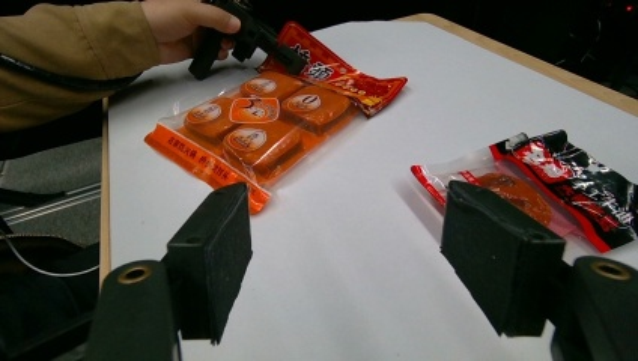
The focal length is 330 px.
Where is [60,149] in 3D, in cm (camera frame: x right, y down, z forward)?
(-113.3, -13.6, 142.9)

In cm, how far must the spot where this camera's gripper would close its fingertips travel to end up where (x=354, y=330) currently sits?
12.1

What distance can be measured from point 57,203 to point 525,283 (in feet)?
4.977

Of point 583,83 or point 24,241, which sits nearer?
point 24,241

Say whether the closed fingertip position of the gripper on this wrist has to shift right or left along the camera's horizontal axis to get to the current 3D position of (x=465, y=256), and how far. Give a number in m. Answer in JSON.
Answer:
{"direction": "right", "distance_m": 0.031}

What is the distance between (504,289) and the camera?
72 mm

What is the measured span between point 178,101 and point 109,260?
0.222m

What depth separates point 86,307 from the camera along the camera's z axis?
30.3 cm

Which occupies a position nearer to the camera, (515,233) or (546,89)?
(515,233)

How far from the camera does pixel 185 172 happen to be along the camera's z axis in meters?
0.310

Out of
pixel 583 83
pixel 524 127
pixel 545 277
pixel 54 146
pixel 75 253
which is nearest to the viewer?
pixel 545 277

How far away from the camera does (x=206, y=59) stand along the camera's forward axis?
410 mm

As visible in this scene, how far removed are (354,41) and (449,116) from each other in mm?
229

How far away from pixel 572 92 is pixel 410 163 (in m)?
0.236

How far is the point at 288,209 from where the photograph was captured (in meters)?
0.270

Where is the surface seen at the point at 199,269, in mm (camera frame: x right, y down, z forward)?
(-25, 19, 68)

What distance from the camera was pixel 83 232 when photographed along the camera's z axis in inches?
43.55

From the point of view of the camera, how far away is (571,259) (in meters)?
0.222

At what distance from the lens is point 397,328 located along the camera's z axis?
7.80 inches

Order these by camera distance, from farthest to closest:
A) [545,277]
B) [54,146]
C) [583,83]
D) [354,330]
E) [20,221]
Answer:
[54,146] > [20,221] > [583,83] > [354,330] > [545,277]

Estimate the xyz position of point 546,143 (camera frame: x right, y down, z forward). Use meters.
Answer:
(0.202, -0.033, 0.287)

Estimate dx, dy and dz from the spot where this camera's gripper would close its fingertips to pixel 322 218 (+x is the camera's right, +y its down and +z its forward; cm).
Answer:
(-0.5, 2.4, 14.9)

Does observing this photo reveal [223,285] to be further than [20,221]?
No

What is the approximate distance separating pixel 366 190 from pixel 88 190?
1.338 m

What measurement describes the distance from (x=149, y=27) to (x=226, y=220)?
0.375 meters

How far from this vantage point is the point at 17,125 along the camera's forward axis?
0.367m

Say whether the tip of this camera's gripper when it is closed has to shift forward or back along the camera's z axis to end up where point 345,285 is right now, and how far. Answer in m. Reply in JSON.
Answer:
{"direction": "forward", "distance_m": 0.108}
